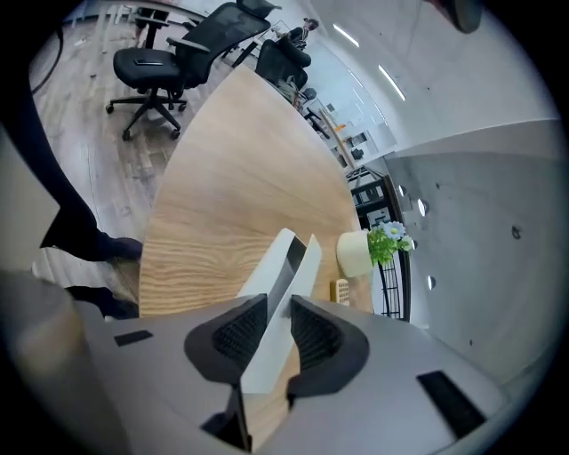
From the look of it, the spot at pixel (x=213, y=124) is 147 millimeters from the camera.
The spot at pixel (x=295, y=213) lies at roughly 233 millimeters from the camera.
From the viewpoint of this photo, the spot at pixel (x=220, y=133) is 153 millimeters away.
The range from the camera to the spot at pixel (x=236, y=120) is 184 millimeters.
The direct distance between the spot at pixel (x=186, y=171) and the spot at pixel (x=304, y=178) works out to 252 millimeters.
The estimated depth of the spot at pixel (x=234, y=205) from the camera is 145 millimeters.
